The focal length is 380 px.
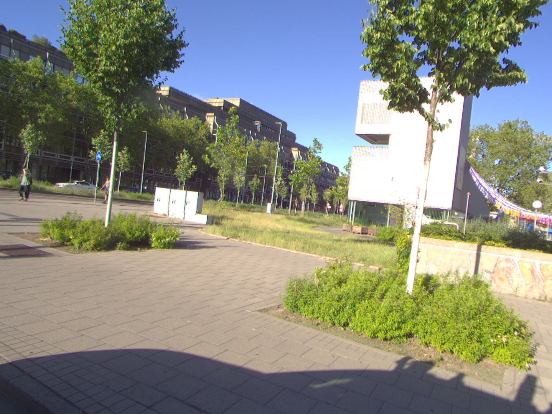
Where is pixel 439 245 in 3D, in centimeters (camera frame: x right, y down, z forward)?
(377, 86, 838)

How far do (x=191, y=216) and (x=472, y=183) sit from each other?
1257 inches

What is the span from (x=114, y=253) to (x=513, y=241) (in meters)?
12.0

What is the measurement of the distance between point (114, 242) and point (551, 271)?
931 centimetres

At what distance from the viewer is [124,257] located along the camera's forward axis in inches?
298

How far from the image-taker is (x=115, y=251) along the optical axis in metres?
8.11

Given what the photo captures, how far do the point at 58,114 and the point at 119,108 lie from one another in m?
53.7

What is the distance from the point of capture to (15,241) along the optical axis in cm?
824

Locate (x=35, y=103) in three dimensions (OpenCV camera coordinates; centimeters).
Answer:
(-3712, -1543, 6327)

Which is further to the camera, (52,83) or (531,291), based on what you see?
(52,83)

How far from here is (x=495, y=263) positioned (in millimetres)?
7691

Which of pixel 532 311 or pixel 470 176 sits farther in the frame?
pixel 470 176

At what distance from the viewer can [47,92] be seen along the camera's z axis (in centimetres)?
5550

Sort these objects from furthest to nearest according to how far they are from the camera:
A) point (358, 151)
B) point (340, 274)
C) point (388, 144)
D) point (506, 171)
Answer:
point (506, 171) → point (388, 144) → point (358, 151) → point (340, 274)

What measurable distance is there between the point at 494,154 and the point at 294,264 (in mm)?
71306

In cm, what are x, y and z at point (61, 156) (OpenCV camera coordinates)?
(-3621, -818, 6855)

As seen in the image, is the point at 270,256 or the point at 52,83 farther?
the point at 52,83

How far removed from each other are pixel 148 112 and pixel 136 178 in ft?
247

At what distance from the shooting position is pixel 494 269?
7697 mm

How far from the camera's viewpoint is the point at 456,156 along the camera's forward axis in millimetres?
30059

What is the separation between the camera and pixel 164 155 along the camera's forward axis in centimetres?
7067

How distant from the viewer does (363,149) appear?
115 ft

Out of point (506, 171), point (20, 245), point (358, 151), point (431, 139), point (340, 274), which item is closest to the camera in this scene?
point (431, 139)
